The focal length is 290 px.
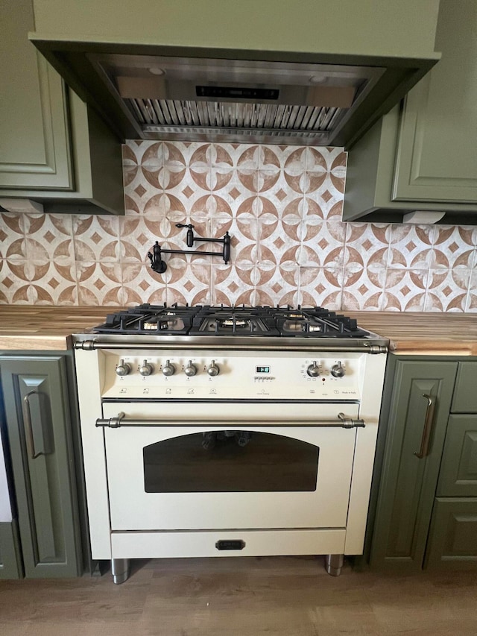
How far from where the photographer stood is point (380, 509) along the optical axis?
1.03 meters

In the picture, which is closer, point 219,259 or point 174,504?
point 174,504

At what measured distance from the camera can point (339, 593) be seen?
3.52 ft

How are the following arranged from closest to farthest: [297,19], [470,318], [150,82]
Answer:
[297,19], [150,82], [470,318]

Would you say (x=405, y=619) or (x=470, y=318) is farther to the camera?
(x=470, y=318)

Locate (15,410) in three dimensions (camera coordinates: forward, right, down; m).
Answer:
(0.90, -0.69, 0.29)

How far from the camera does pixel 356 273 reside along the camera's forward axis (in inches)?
57.7

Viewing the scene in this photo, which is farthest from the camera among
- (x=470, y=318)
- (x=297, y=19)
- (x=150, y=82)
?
(x=470, y=318)

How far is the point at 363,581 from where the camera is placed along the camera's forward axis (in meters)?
1.11

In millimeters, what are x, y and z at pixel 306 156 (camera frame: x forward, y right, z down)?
(1370, 322, -763)

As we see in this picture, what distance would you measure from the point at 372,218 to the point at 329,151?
38 centimetres

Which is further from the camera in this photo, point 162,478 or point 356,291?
point 356,291

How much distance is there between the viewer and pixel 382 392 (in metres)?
0.97

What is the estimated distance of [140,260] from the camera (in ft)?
4.65

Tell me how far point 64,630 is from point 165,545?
0.39 metres

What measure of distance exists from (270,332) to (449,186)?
33.9 inches

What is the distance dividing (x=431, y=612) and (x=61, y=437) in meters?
1.41

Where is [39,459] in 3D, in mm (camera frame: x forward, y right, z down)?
(932, -637, 454)

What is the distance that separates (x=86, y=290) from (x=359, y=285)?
136 centimetres

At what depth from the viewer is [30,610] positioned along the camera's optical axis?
100 cm

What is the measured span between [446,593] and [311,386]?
3.19ft

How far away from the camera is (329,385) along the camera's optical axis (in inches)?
37.9

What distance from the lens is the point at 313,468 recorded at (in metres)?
1.00
